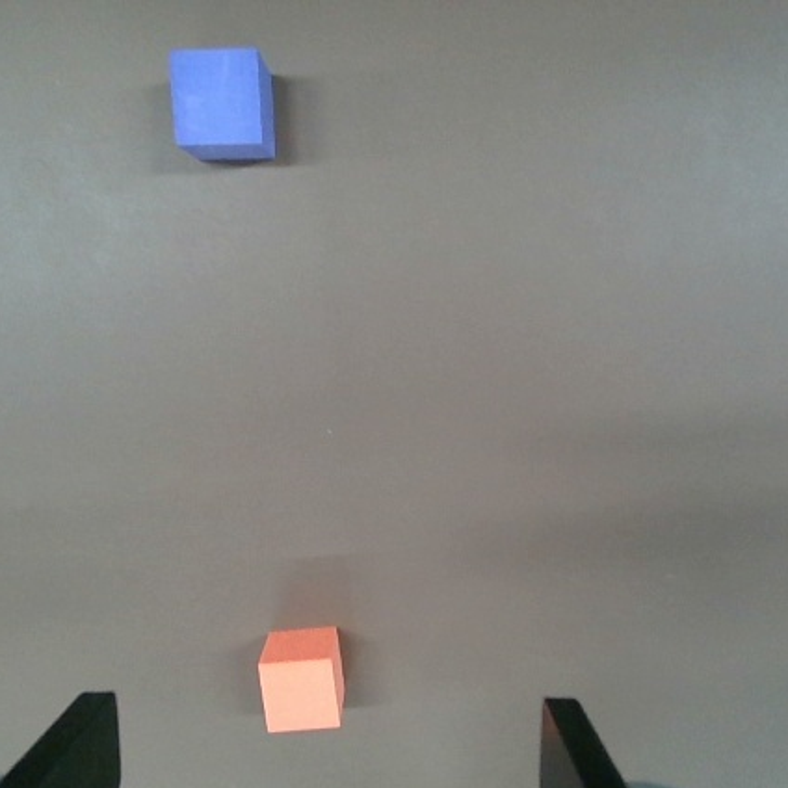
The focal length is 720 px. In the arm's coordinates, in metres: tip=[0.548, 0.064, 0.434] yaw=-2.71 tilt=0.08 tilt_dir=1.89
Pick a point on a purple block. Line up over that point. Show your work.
Purple block: pixel (222, 103)
Spot straight below the gripper: (370, 417)
Gap right in the picture ≈ -0.094 m
Gap up in the picture ≈ 0.225 m
Picture right, in the arm's axes = (cos(yaw), sin(yaw)) = (cos(-2.71), sin(-2.71)) = (-0.908, -0.418)
Picture up, in the arm's axes = (-sin(yaw), cos(yaw)) = (0.418, -0.908)
Move = gap right × picture right + gap up × picture up = -0.094 × (-0.908, -0.418) + 0.225 × (0.418, -0.908) = (0.179, -0.165) m
Goal = tip + move = (0.548, 0.064) + (0.179, -0.165) = (0.727, -0.101) m
Length of the move = √(0.179² + (-0.165)²) = 0.243 m
Lined up to begin with (within 0.02 m)? 0.243 ≥ 0.02, so no
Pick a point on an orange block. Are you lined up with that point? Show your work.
Orange block: pixel (302, 679)
Spot straight below the gripper: (370, 417)
Gap right in the picture ≈ -0.057 m
Gap up in the picture ≈ -0.206 m
Picture right, in the arm's axes = (cos(yaw), sin(yaw)) = (cos(-2.71), sin(-2.71)) = (-0.908, -0.418)
Picture up, in the arm's axes = (-sin(yaw), cos(yaw)) = (0.418, -0.908)
Move = gap right × picture right + gap up × picture up = -0.057 × (-0.908, -0.418) + (-0.206) × (0.418, -0.908) = (-0.034, 0.211) m
Goal = tip + move = (0.548, 0.064) + (-0.034, 0.211) = (0.514, 0.275) m
Length of the move = √((-0.034)² + 0.211²) = 0.214 m
Lined up (within 0.02 m)? 0.214 ≥ 0.02, so no
